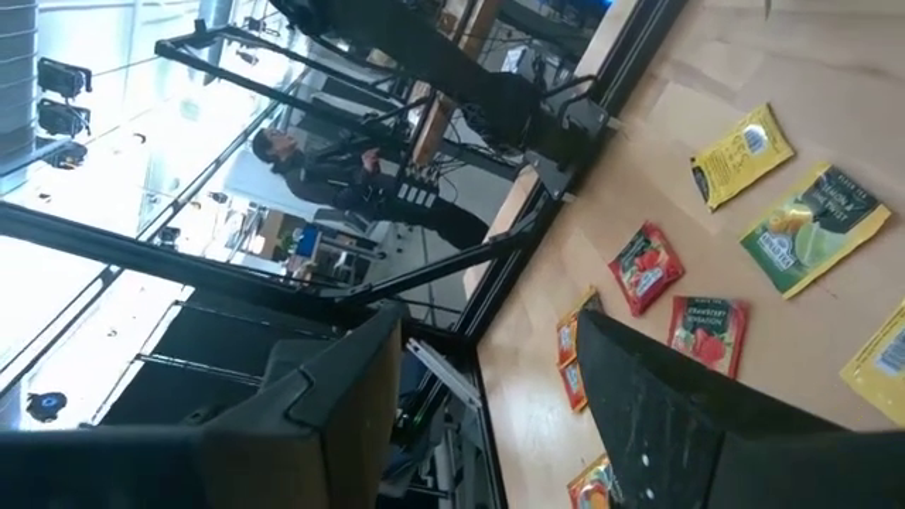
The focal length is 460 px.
- Moving rightward in the image from the green-and-yellow tea sachet at x=827, y=214, is the gripper heading away from or toward the red sachet at x=645, y=267?
- away from
- Which way should the wrist camera pan, left or right, to push the yellow sachet at x=752, y=150 out of the image soonest?
- left
- Cutting the print down the middle and keeping only the right piece, would you still have most of the red sachet at x=645, y=267?
- yes
- Switching sharp focus from the green-and-yellow tea sachet at x=827, y=214 to the red sachet at x=645, y=267, should the focus distance move nearer or farther?
- farther
- If a radar at the camera scanned the scene, which of the red sachet at x=645, y=267 or the green-and-yellow tea sachet at x=827, y=214 would give the longer echo delay?
- the red sachet
